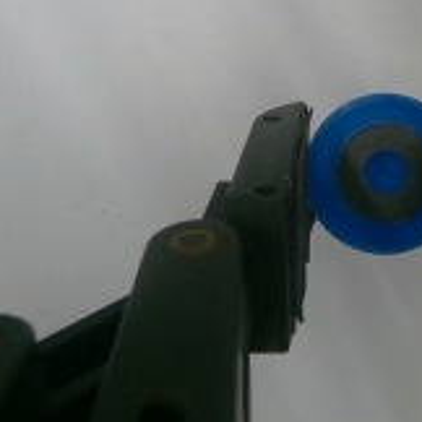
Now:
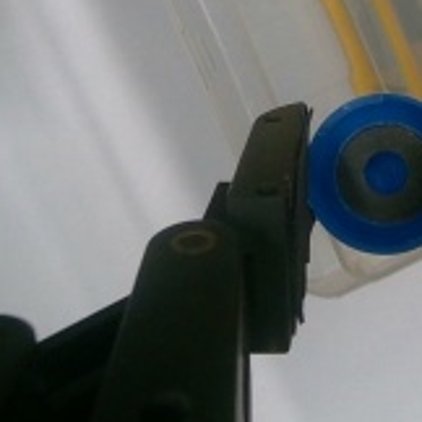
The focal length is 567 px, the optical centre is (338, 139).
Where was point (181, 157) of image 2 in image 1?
out of view
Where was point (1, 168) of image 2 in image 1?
out of view
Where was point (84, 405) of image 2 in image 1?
on the gripper
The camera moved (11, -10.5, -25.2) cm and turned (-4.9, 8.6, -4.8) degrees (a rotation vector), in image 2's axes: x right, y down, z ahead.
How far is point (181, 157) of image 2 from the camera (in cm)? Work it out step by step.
In image 1: out of view, so can't triangulate
Depth by eye: about 40.0 cm
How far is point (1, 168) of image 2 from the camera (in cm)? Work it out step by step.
In image 1: out of view, so can't triangulate
Depth by eye: about 37.5 cm
